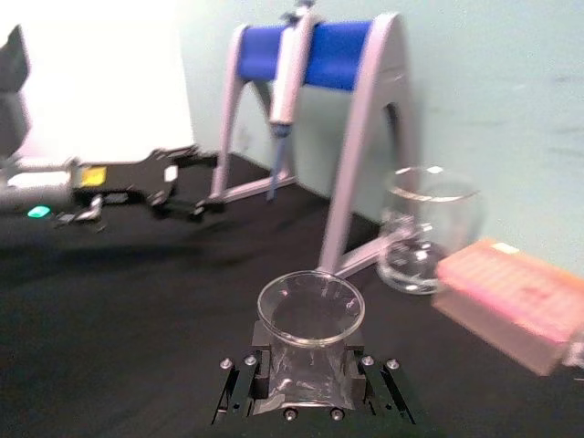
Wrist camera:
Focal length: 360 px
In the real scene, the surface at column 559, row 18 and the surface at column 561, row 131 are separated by 93 millimeters, point to point.
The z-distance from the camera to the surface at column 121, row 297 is 401 millimeters.
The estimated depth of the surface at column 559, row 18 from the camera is 297 millimeters.
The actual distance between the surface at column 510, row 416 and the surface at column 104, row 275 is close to 437 millimeters.
